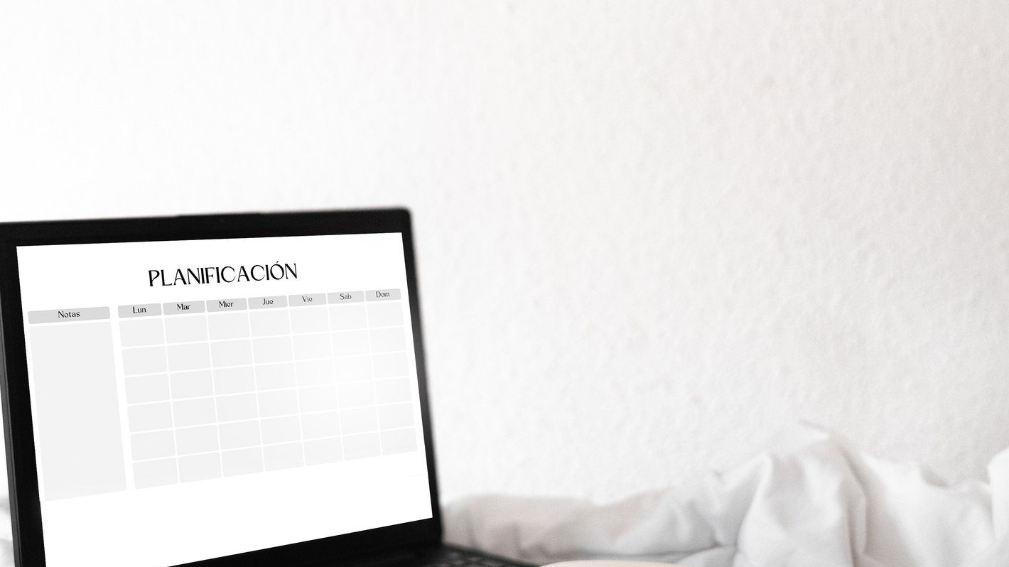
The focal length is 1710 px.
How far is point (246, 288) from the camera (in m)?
1.151
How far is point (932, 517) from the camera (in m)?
1.190
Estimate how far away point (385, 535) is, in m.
1.165
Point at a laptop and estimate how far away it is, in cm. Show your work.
Position in the image: (214, 423)
Endpoints: (15, 536), (418, 311)
Size in pixels = √((418 − 15)² + (536 − 311)²) = 462 px
True size ≈ 29.7 cm
Distance = focal length × true size ÷ size in pixels = 1710 × 29.7 ÷ 462 = 109.9 cm
